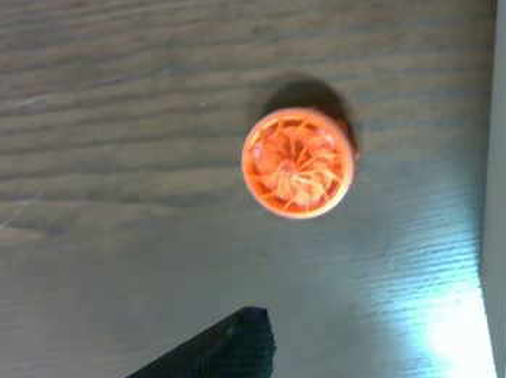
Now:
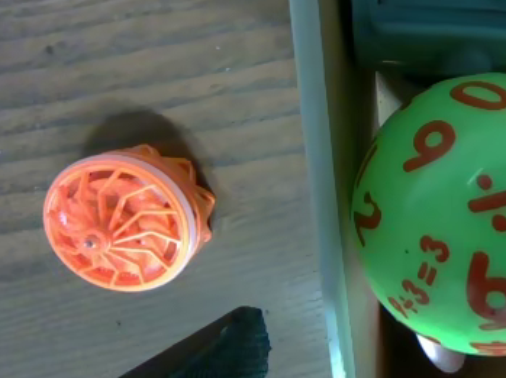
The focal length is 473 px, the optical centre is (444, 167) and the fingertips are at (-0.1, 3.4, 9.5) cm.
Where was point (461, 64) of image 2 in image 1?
out of view
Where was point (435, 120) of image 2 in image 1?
out of view
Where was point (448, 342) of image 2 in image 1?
out of view
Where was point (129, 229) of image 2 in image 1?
[308, 166]
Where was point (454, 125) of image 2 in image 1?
out of view
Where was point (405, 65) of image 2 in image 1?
out of view
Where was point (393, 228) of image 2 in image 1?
out of view
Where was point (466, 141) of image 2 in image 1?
out of view
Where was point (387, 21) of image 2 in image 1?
out of view
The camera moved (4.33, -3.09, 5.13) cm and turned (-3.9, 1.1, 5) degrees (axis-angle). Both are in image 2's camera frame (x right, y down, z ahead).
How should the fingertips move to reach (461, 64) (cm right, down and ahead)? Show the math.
Match in image 1: out of view, so can't triangulate
Estimated depth ≈ 11.5 cm
Right of the camera = (x − centre x) × depth ÷ focal length = (461 − 444) × 11.5 ÷ 473 = 0.4 cm
Down from the camera = (y − centre y) × depth ÷ focal length = (64 − 167) × 11.5 ÷ 473 = -2.5 cm
Offset = (right, down, depth) − fingertips = (0.4, -2.5, 11.5) − (-0.1, 3.4, 9.5) = (0.5, -5.9, 2.0) cm
Is that point where the fingertips would close? no
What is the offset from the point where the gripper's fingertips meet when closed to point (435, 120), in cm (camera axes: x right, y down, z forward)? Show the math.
Match in image 1: out of view, so can't triangulate
Estimated depth ≈ 9.7 cm
Right of the camera = (x − centre x) × depth ÷ focal length = (435 − 444) × 9.7 ÷ 473 = -0.2 cm
Down from the camera = (y − centre y) × depth ÷ focal length = (120 − 167) × 9.7 ÷ 473 = -1.0 cm
Offset = (right, down, depth) − fingertips = (-0.2, -1.0, 9.7) − (-0.1, 3.4, 9.5) = (-0.1, -4.4, 0.2) cm
Is that point where the fingertips would close? no
